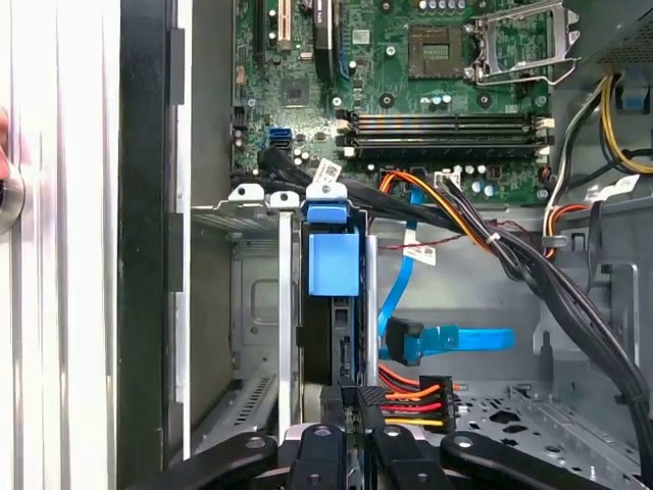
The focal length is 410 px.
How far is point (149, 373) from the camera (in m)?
0.158
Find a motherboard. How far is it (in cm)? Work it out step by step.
Pixel: (368, 86)
Edges: (234, 102), (549, 102)
Apparent size = 549 − 234 = 315 px
Actual size ≈ 24.6 cm
Distance from the camera = focal length × actual size / apparent size = 410 × 24.6 / 315 = 32.0 cm
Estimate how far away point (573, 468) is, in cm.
21.1
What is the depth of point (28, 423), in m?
0.342
